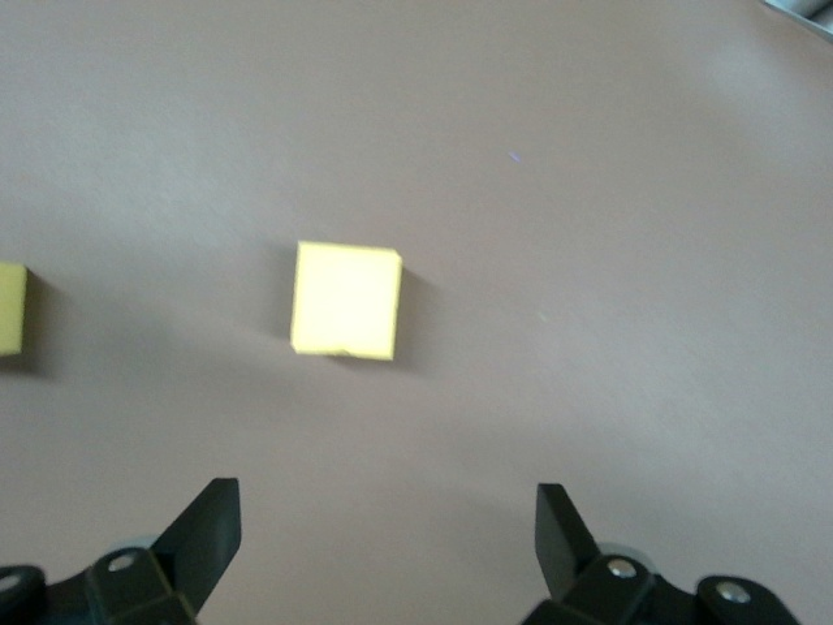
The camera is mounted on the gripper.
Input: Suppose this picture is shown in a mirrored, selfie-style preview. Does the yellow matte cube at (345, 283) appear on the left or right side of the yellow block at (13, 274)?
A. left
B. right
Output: A
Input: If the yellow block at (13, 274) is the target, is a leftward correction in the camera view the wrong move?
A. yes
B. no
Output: B
